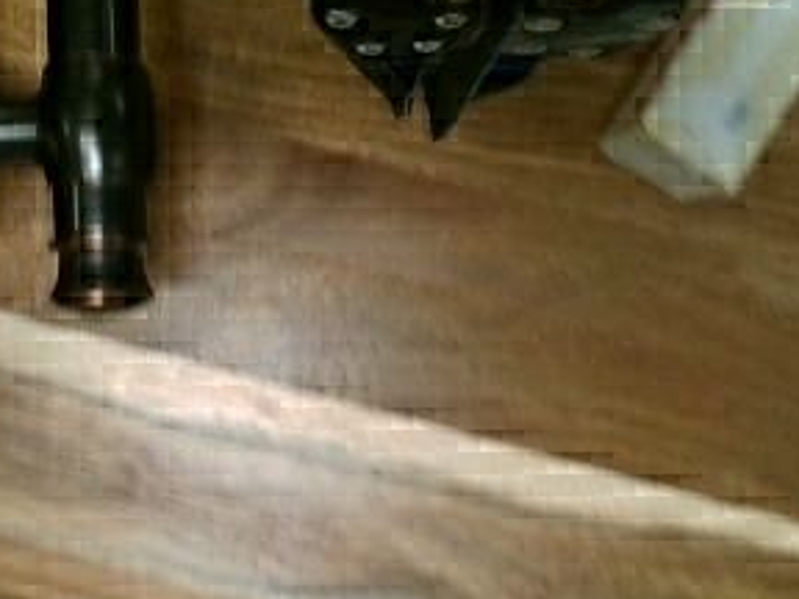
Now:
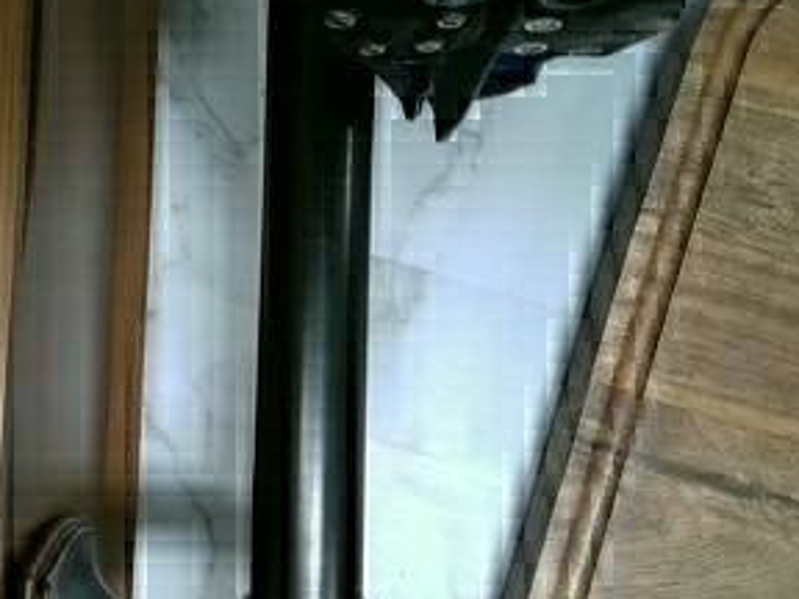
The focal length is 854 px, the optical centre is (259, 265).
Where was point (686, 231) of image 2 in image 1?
out of view
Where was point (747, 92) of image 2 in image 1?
out of view
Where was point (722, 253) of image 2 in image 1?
out of view
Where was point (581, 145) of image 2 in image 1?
out of view
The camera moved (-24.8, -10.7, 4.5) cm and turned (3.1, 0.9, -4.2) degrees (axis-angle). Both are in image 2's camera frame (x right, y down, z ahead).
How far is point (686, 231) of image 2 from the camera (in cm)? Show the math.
In image 1: out of view, so can't triangulate
Depth ≈ 23.1 cm
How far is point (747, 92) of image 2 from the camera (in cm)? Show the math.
In image 1: out of view, so can't triangulate
Depth ≈ 23.3 cm
